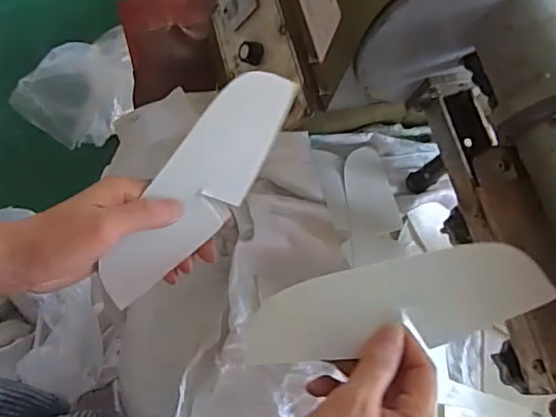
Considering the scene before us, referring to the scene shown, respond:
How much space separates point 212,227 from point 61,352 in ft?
2.087

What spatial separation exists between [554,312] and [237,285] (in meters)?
0.274

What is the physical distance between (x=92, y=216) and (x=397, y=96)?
33.4 cm

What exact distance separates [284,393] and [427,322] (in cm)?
21.1

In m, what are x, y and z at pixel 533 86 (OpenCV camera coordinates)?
(0.176, -0.087, 0.435)

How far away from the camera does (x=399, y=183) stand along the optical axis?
0.657m

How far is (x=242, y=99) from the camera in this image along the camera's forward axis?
0.410m

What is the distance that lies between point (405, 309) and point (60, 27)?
1.347m

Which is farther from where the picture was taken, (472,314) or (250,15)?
(250,15)

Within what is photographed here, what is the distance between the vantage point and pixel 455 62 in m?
0.535

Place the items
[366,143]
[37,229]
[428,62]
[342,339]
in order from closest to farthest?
1. [37,229]
2. [342,339]
3. [428,62]
4. [366,143]

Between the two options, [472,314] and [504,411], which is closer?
[472,314]

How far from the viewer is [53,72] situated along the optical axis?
4.053 feet

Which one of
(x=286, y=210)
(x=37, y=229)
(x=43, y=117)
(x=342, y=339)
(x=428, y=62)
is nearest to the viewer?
(x=37, y=229)

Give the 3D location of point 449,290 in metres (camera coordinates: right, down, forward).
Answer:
(0.107, 0.052, 0.396)

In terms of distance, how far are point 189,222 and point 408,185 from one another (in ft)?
1.074

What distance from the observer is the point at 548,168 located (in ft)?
1.447

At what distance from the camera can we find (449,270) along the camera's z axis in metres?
0.397

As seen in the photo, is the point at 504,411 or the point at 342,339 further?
the point at 504,411

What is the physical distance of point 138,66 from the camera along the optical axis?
0.748m

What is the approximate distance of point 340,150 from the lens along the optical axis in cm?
64.4

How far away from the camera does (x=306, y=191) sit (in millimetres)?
587

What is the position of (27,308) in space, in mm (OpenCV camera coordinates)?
(-527, 209, 1153)
